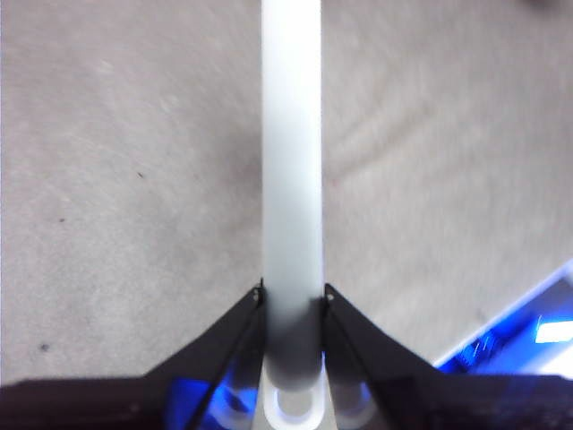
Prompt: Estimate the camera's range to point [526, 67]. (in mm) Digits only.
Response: 318

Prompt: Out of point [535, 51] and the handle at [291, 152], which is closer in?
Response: handle at [291, 152]

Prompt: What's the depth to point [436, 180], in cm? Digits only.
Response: 30.5

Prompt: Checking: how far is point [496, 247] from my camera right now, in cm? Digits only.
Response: 29.0

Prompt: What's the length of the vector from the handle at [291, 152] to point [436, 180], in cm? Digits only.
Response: 21.8

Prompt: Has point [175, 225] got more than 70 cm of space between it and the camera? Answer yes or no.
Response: no

